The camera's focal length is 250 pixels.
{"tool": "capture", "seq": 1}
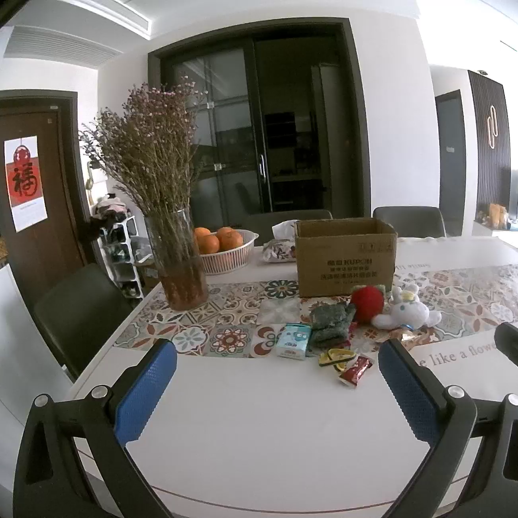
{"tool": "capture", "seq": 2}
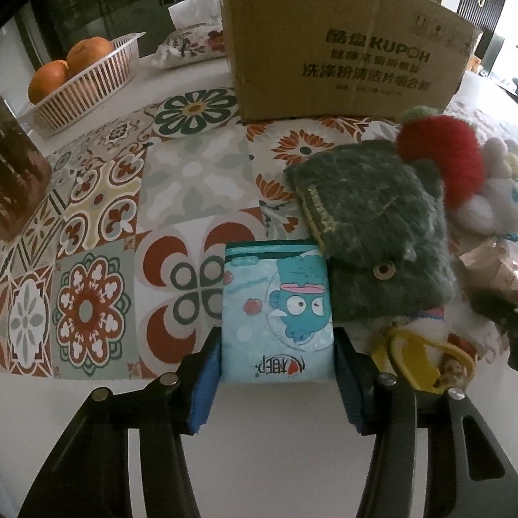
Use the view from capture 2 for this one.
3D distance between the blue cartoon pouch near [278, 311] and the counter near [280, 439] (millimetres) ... 76
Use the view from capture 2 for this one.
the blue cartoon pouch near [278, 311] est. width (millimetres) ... 49
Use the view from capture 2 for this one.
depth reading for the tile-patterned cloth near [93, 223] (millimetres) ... 159
